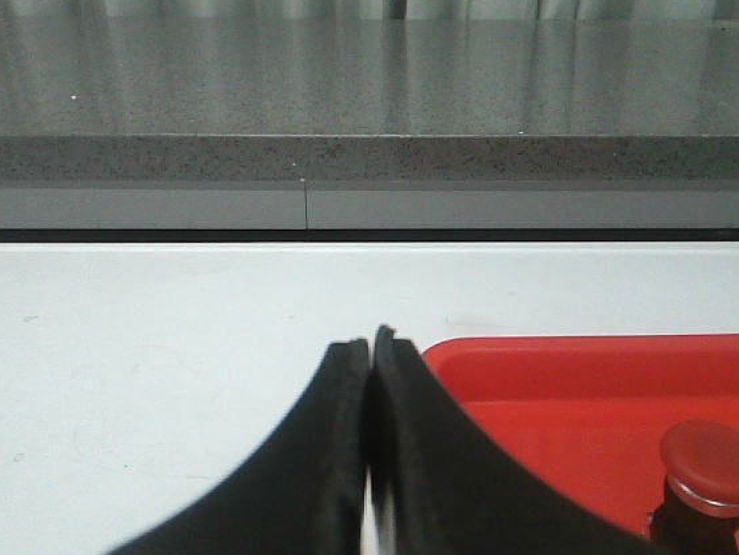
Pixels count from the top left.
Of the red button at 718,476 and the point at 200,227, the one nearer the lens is the red button at 718,476.
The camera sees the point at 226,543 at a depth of 6.3 cm.
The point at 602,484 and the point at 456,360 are 9.5 cm apart.
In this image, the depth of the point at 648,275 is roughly 51.6 cm.
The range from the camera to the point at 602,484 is 33.4 cm.
